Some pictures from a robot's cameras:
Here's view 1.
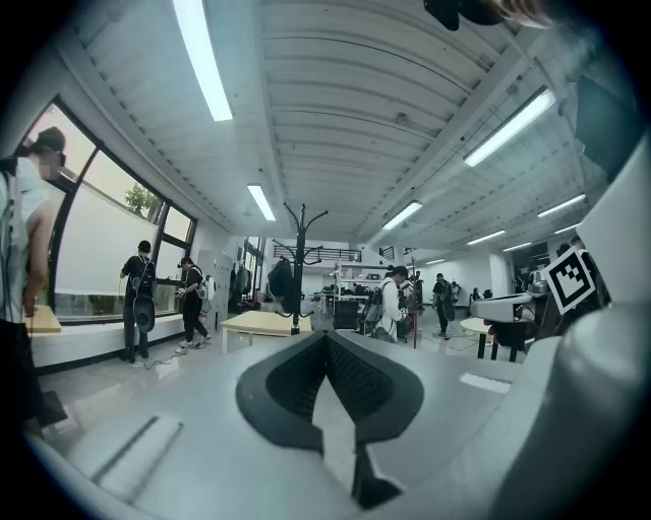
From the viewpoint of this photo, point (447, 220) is 3.2 m away.
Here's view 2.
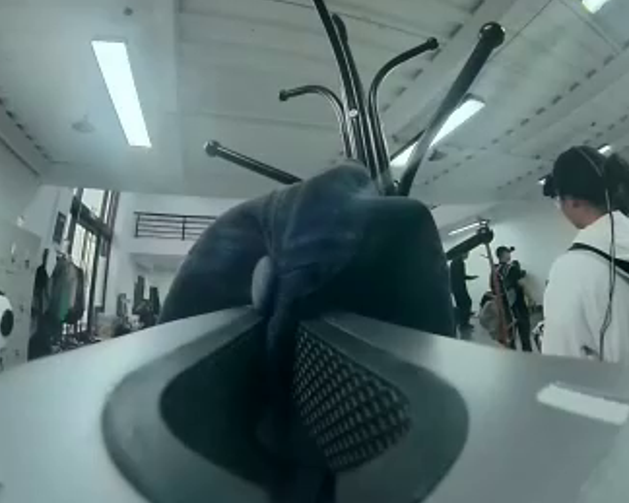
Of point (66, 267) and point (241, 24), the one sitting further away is point (66, 267).
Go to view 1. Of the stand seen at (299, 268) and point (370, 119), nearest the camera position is the stand seen at (299, 268).
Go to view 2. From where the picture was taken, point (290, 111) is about 2.4 m away.
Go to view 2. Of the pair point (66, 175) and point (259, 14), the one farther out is point (66, 175).
